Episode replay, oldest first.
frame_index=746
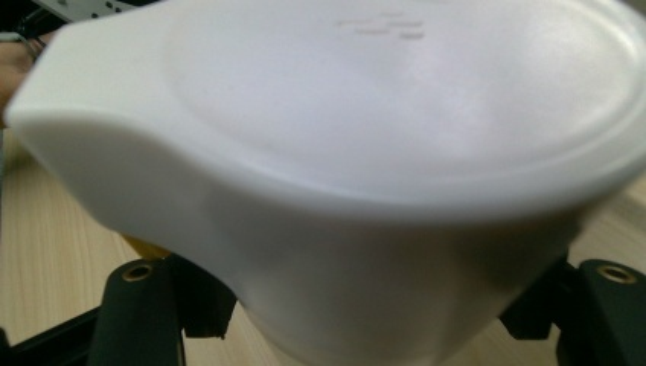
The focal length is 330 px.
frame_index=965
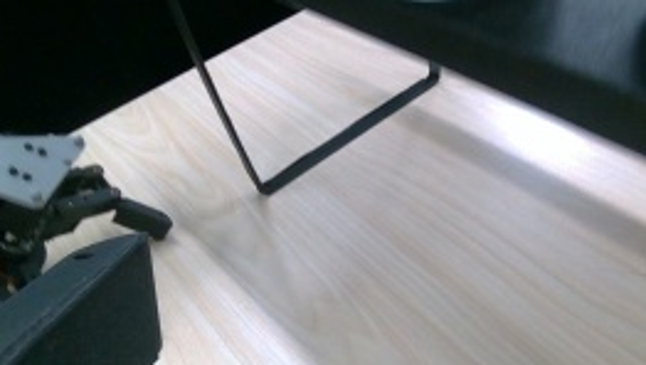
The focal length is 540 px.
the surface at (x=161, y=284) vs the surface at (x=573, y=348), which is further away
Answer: the surface at (x=161, y=284)
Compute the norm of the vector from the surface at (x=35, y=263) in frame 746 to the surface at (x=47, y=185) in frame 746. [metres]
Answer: ~0.082 m
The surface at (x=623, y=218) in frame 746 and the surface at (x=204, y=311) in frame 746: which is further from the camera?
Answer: the surface at (x=623, y=218) in frame 746
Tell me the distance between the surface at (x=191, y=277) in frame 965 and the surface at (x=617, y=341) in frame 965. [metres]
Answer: ~0.260 m
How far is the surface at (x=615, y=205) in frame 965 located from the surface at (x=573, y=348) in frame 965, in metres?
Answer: ~0.112 m
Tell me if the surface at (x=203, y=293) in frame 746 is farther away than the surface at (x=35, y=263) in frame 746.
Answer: nope
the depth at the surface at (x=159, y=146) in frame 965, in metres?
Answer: ~0.482 m
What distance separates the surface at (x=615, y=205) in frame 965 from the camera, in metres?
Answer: ~0.330 m
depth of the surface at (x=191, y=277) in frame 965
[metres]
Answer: ~0.359 m
